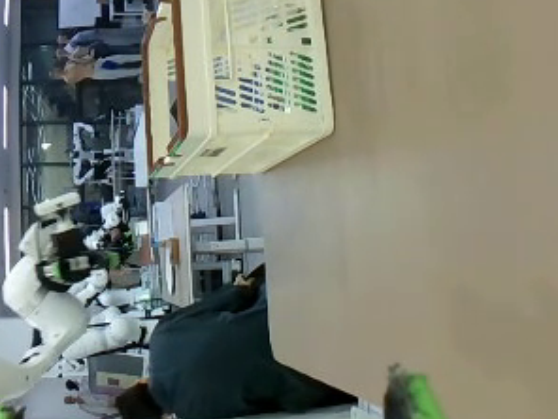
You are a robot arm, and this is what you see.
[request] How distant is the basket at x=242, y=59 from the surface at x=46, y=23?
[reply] 4805 mm
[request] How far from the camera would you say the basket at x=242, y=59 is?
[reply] 854 mm
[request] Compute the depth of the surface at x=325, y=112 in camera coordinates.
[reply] 884 mm
